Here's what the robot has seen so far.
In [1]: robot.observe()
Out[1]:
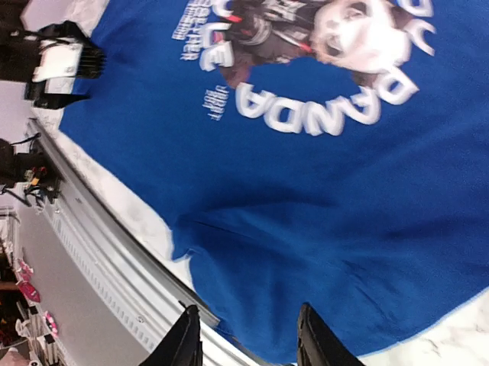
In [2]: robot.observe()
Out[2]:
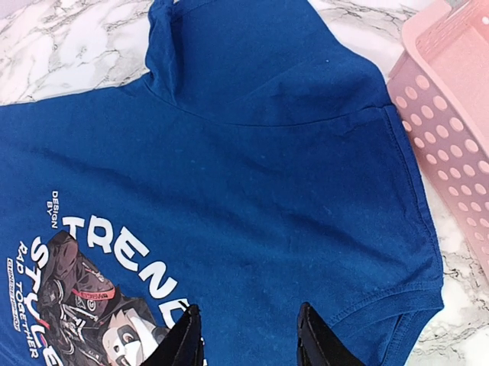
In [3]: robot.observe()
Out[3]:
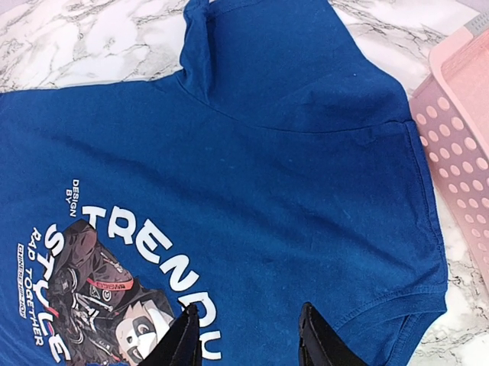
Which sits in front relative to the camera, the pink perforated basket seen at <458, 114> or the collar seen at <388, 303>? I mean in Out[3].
The pink perforated basket.
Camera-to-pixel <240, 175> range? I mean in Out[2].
182 mm.
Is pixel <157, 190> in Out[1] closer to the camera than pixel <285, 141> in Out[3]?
No.
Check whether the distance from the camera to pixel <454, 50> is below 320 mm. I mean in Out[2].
Yes.
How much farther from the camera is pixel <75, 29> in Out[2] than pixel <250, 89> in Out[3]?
32 mm.
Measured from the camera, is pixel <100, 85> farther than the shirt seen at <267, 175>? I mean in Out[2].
Yes.
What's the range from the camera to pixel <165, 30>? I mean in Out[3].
227 mm.
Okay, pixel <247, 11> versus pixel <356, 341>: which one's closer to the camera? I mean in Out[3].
Pixel <356, 341>.
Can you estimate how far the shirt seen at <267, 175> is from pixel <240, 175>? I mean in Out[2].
19 mm.
